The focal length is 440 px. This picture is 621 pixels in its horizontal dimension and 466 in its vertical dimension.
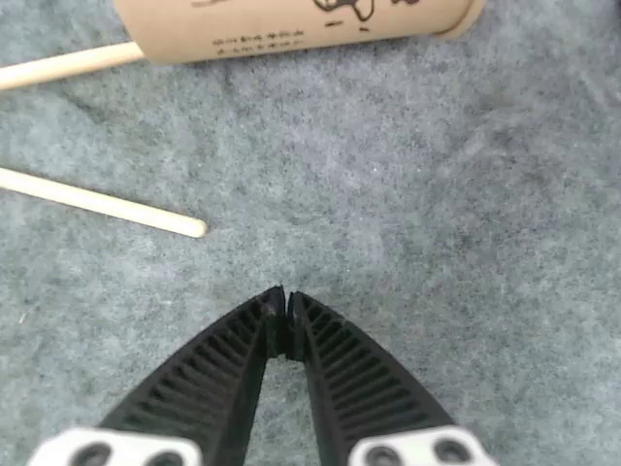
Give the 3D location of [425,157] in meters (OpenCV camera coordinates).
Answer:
(0.040, -0.024, 0.147)

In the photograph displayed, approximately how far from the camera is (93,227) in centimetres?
13.5

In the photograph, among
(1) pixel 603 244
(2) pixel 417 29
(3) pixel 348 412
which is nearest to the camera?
(3) pixel 348 412

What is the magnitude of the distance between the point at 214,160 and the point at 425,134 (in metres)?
0.07

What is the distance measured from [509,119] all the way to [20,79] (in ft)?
0.51

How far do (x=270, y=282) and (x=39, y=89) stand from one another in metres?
0.09

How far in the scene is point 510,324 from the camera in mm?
145

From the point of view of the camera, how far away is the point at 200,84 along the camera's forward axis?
0.14 m

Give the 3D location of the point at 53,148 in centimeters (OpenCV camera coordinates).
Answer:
(-7.7, -2.5, 13.5)

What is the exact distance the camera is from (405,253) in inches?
5.64

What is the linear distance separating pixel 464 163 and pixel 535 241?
0.04m

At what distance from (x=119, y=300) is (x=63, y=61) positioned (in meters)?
0.07

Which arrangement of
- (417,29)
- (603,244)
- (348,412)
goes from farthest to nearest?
1. (603,244)
2. (417,29)
3. (348,412)

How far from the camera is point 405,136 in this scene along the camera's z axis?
0.15m

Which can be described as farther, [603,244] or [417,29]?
[603,244]

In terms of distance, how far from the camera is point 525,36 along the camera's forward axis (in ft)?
0.50

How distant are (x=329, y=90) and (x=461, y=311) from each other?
8.4cm

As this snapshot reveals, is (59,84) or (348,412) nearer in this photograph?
(348,412)

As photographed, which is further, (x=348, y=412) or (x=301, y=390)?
(x=301, y=390)

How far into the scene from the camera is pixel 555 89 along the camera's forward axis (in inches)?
6.02

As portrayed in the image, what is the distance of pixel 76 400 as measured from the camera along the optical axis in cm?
13.0

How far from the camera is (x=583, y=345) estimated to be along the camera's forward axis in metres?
0.15

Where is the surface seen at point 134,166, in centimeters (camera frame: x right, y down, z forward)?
(-5.4, -1.9, 13.7)
